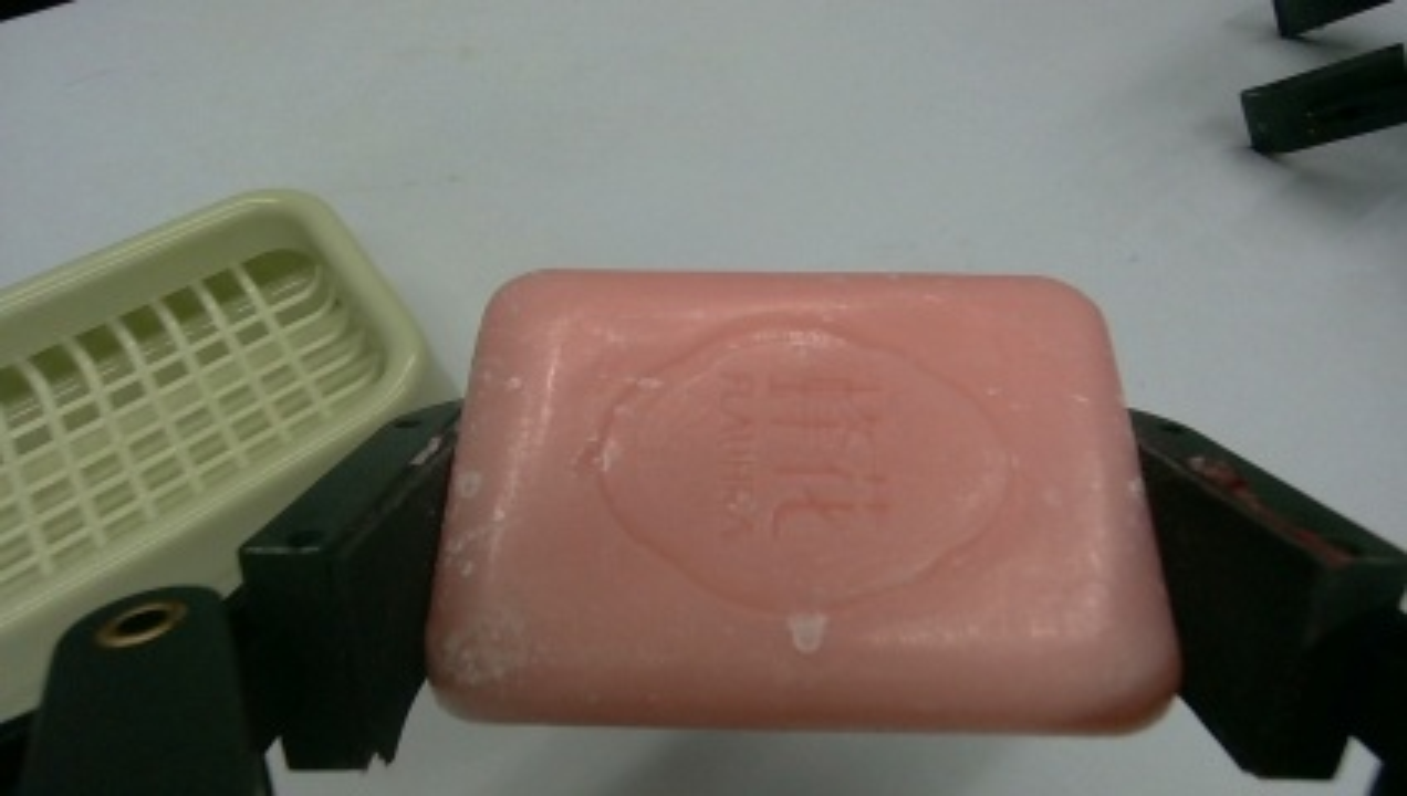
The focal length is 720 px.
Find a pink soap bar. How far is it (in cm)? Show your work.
Pixel: (798, 522)
Edges: (451, 495), (1141, 506)
Span in the image = sqrt((1141 - 451)^2 + (506 - 495)^2) = 690 px
True span ≈ 7.1 cm
Depth = focal length * true span / span in the image = 720 * 7.1 / 690 = 7.4 cm
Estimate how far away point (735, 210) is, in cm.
22.6
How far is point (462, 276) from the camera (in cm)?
20.9
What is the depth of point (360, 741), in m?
0.07
